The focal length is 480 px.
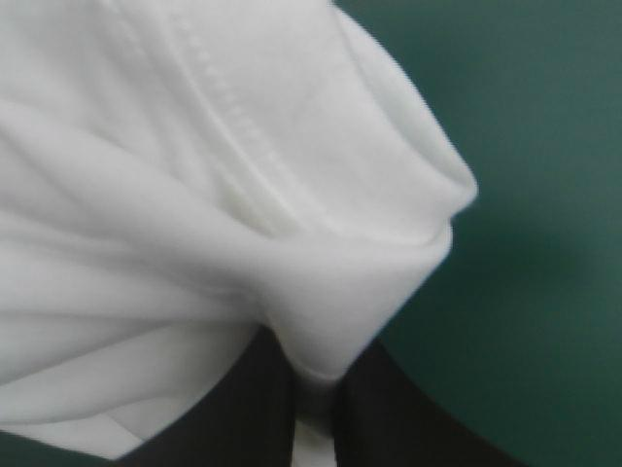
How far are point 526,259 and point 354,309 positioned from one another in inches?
2.18

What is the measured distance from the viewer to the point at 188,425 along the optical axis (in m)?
0.07

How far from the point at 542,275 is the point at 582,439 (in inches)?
1.96

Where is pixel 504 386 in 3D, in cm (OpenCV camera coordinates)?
(5.2, 4.7, 13.0)

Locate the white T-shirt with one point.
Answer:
(194, 213)

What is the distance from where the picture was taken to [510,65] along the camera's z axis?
0.10m

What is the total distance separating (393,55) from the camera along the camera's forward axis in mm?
109

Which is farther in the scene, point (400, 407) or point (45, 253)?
point (45, 253)

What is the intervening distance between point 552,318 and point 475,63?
0.07m

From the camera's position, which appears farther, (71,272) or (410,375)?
(410,375)

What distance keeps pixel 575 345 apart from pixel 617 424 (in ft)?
0.09

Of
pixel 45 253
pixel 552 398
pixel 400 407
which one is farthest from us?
pixel 552 398

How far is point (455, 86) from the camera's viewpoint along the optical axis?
10.8cm

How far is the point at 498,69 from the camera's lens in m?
0.10

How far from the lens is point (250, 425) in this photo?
0.07m

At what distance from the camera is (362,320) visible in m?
0.09

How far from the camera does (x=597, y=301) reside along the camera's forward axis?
0.12 meters

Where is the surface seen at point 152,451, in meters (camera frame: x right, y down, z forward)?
(-0.020, 0.030, 0.061)
